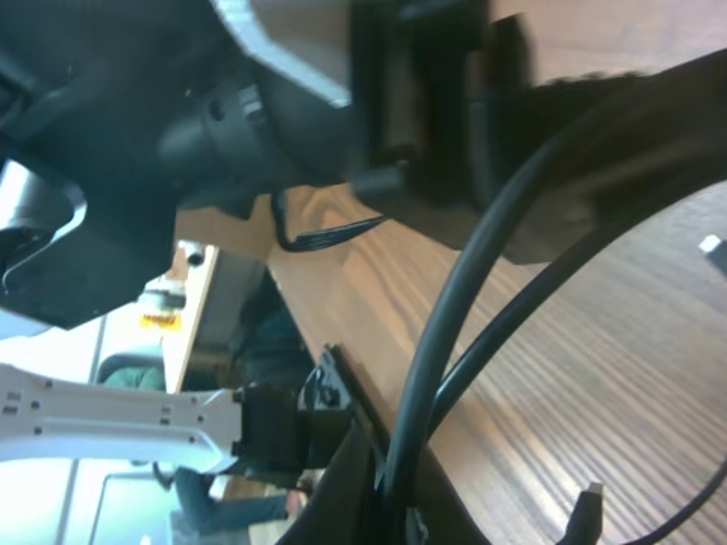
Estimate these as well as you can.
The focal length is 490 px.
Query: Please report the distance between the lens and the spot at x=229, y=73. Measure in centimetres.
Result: about 13.7 cm
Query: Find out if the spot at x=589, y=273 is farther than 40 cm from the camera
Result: no
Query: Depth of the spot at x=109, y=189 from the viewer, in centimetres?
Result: about 16.5 cm
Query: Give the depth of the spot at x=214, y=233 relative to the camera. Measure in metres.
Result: about 0.956 m
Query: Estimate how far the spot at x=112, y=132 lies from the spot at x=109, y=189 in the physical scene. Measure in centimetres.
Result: about 2.1 cm
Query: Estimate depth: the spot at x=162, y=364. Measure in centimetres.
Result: about 258.5 cm
